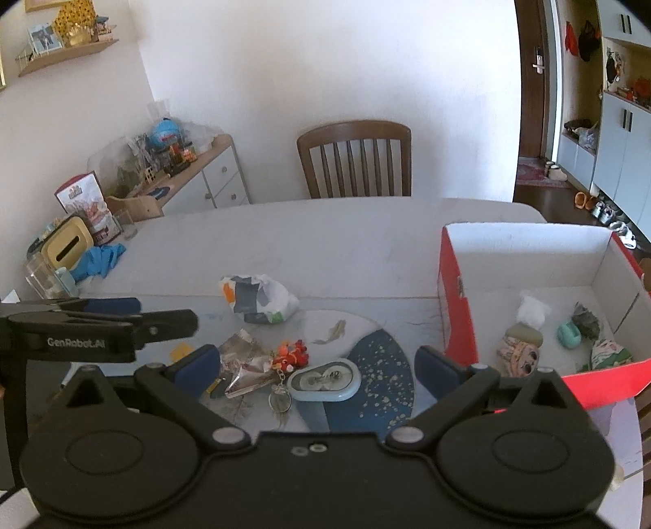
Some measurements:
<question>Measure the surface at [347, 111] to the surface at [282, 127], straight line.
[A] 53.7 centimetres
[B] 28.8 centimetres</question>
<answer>B</answer>
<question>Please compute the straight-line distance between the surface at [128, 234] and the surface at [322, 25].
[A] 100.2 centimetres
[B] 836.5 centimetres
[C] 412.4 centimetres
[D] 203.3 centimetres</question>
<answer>A</answer>
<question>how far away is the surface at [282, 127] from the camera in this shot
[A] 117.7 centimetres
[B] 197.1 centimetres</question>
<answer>A</answer>
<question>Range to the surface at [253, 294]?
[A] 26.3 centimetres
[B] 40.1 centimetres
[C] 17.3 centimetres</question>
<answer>B</answer>
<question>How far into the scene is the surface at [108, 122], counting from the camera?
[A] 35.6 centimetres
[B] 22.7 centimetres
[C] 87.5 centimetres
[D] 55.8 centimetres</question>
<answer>C</answer>
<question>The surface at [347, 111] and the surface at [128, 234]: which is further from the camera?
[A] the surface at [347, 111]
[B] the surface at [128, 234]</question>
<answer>A</answer>
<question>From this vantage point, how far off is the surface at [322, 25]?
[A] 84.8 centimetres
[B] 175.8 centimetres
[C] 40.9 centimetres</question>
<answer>A</answer>
